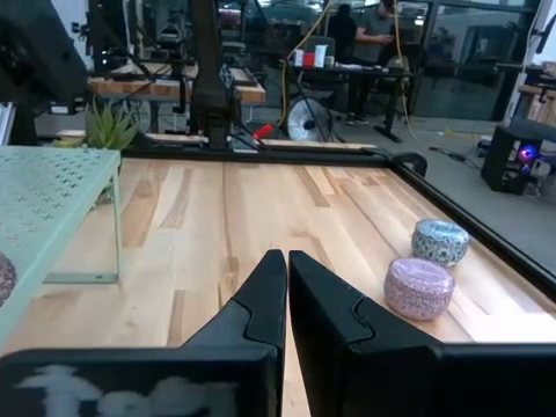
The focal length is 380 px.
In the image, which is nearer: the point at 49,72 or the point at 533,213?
the point at 49,72

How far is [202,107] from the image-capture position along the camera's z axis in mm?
698

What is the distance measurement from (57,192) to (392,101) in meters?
5.00

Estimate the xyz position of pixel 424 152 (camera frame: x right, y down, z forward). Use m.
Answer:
(1.579, -0.611, 4.177)

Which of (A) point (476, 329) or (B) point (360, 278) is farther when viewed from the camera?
(B) point (360, 278)

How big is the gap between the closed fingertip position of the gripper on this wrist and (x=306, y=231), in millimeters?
408

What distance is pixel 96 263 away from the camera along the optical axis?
0.39m

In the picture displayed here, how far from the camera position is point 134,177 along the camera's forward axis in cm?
63.0

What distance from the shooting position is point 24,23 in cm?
17.4

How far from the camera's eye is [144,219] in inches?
19.66

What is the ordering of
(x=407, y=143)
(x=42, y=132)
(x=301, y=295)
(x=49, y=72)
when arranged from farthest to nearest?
(x=407, y=143)
(x=42, y=132)
(x=49, y=72)
(x=301, y=295)

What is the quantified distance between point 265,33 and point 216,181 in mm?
3794

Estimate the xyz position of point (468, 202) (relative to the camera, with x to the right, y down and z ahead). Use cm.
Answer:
(144.5, -5.0, 295.0)

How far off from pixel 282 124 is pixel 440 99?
259.4 centimetres

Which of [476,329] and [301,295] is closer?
[301,295]

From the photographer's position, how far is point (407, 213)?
603 millimetres

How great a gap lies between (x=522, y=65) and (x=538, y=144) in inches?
43.16

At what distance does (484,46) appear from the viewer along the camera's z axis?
456.0 centimetres

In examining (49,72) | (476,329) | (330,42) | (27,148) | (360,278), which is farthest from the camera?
(330,42)

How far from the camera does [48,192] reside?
0.23 metres

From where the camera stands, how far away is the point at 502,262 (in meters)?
0.49

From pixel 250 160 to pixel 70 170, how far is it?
1.638 feet

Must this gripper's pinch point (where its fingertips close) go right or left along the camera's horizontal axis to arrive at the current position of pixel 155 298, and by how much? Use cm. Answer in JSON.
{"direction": "left", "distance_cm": 12.3}

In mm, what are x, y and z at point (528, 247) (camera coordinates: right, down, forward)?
(1530, 237, 2385)

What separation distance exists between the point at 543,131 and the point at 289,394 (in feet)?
11.95

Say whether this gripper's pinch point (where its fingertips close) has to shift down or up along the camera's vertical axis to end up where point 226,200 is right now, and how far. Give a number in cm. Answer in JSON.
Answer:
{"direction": "up", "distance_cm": 3.0}

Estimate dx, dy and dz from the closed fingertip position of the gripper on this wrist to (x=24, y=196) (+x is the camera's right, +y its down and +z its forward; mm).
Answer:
(-162, -25, 116)
